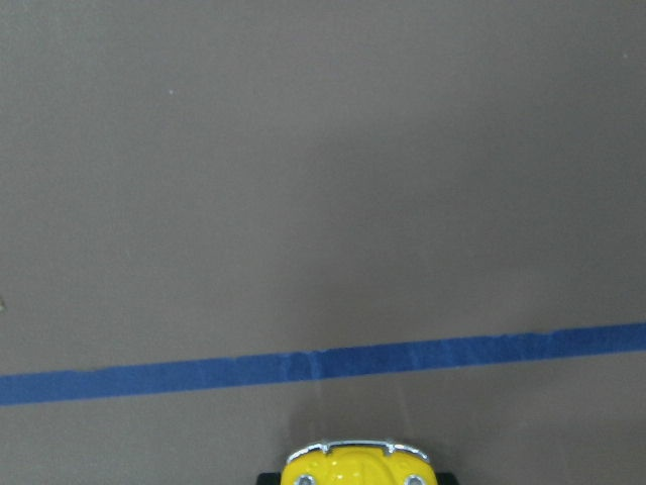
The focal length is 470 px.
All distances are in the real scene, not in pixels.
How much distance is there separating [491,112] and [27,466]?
19.5 centimetres

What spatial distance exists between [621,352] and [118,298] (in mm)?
175

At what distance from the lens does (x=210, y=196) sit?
6.07 inches

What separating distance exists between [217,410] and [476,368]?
0.090m

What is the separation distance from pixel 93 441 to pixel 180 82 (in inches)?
4.81

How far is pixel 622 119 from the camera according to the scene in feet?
0.529

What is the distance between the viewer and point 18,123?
0.489 ft

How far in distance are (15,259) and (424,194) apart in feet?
0.446

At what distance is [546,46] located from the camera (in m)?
0.158

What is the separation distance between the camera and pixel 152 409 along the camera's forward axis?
0.515 ft

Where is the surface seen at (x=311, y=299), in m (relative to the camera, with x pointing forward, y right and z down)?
(0.158, -0.004, 0.019)

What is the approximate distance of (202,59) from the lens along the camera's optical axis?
0.497ft

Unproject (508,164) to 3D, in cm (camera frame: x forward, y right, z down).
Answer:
(16.0, 6.3, -2.7)

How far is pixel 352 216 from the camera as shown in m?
0.157

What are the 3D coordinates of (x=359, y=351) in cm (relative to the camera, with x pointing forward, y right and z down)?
(16.0, 1.3, 3.6)

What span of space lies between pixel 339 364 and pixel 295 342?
0.017 meters

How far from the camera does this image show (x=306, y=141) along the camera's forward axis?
155 millimetres

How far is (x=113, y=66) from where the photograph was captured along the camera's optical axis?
150 mm
